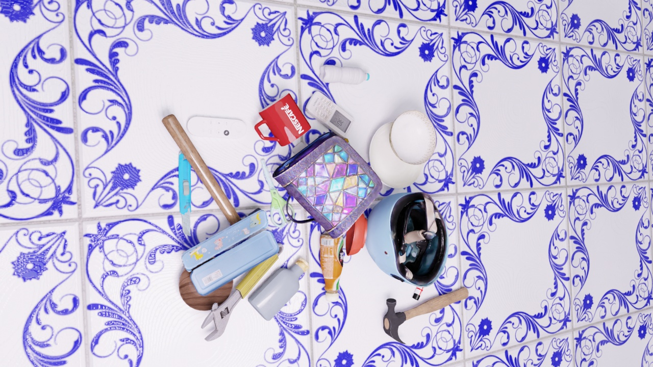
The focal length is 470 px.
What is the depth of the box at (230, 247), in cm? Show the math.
Endpoints: (190, 280), (271, 232)
Real size ≈ 20.7 cm
Apparent size = √((271 - 190)² + (280 - 232)²) = 94 px
Distance = focal length · real size / apparent size = 470 · 20.7 / 94 = 103.5 cm
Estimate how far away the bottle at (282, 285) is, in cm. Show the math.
Endpoints: (256, 310), (305, 262)
Real size ≈ 16.6 cm
Apparent size = √((305 - 256)² + (310 - 262)²) = 69 px
Distance = focal length · real size / apparent size = 470 · 16.6 / 69 = 113.1 cm
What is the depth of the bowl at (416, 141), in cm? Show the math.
Endpoints: (413, 110), (414, 164)
Real size ≈ 14.3 cm
Apparent size = √((414 - 413)² + (164 - 110)²) = 54 px
Distance = focal length · real size / apparent size = 470 · 14.3 / 54 = 124.5 cm
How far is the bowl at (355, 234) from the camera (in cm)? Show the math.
Endpoints: (360, 215), (355, 253)
Real size ≈ 9.8 cm
Apparent size = √((360 - 355)² + (253 - 215)²) = 38 px
Distance = focal length · real size / apparent size = 470 · 9.8 / 38 = 121.2 cm
